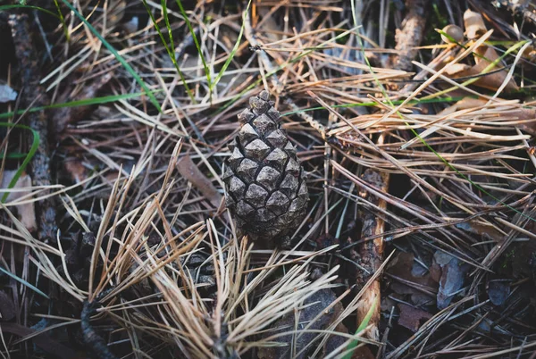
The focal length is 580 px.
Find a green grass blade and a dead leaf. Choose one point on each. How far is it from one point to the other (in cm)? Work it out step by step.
Green grass blade: at (385, 103), depth ≈ 19.9 cm
Dead leaf: at (198, 179), depth ≈ 20.3 cm
Gap across the image ≈ 7.0 cm
Depth gap = 20.3 - 19.9 = 0.4 cm
Straight-line distance = √(gap across the image² + depth gap²) = √(7.0² + 0.4²) = 7.0 cm
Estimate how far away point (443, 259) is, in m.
0.189
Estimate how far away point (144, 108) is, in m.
0.222
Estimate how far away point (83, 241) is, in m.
0.185
